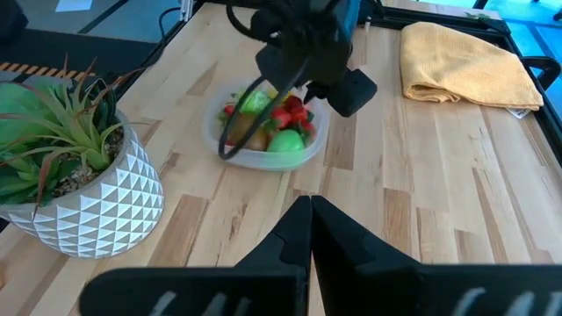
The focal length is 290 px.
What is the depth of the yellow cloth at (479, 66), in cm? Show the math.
Physical size ~ 22.7 cm
Edge pixels: (401, 59), (524, 70)
Size in the image = sqrt((524 - 401)**2 + (70 - 59)**2) = 123 px
Depth = focal length * physical size / size in the image = 290 * 22.7 / 123 = 53.5 cm
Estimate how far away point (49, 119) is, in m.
0.22
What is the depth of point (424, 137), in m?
0.46
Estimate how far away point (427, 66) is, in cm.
52.7
